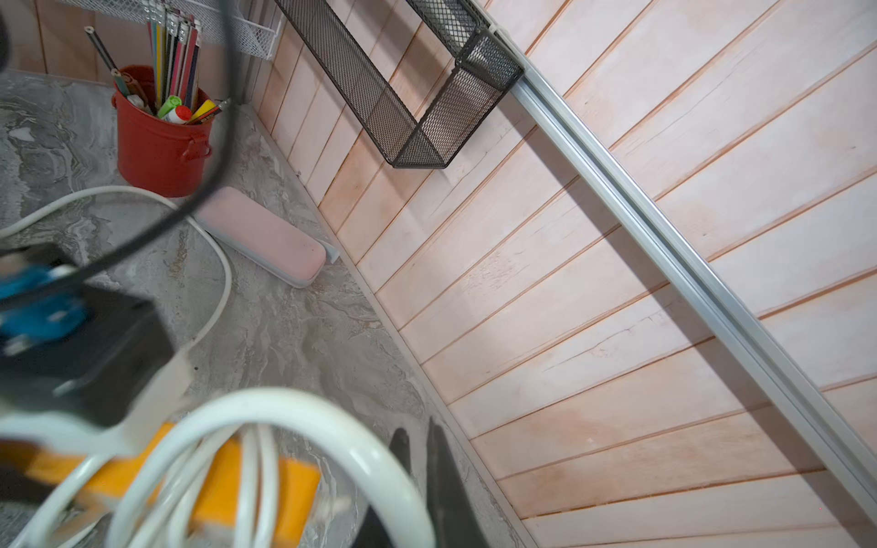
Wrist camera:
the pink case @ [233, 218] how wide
6.9 cm
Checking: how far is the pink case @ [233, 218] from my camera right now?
41.6 cm
